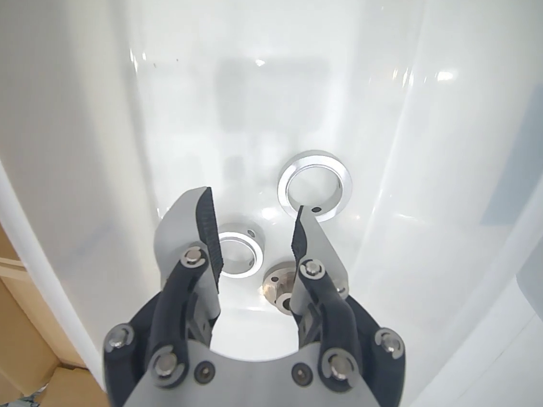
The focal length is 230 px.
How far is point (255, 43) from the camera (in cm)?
12.9
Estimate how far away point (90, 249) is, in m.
0.168
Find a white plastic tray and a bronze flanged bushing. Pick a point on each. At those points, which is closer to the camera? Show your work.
White plastic tray: at (73, 172), depth ≈ 15.1 cm
Bronze flanged bushing: at (279, 287), depth ≈ 20.2 cm
Depths: 15.1 < 20.2
Answer: white plastic tray
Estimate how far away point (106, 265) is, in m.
0.184
